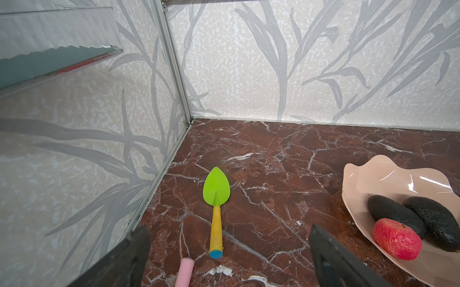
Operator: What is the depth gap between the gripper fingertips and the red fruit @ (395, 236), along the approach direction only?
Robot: 4.2 inches.
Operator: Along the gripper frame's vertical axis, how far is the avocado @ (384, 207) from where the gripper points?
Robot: 6.5 inches down.
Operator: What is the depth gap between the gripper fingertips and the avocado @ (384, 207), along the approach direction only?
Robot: 6.7 inches.
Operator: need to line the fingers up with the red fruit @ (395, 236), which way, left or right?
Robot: Right.
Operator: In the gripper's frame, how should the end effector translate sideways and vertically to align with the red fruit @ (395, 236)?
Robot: 10.9 inches right, 6.3 inches down.
